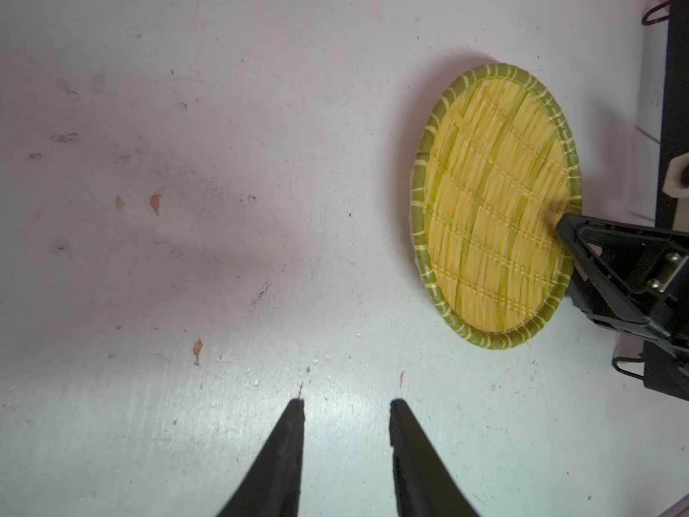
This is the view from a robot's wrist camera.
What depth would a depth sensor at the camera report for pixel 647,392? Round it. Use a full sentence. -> The camera's distance to pixel 647,392 comes out to 37 centimetres.
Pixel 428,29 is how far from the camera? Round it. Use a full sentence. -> In camera coordinates, pixel 428,29 has a depth of 18 centimetres.
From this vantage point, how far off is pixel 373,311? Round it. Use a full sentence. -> Seen from the camera, pixel 373,311 lies at a depth of 17 centimetres.
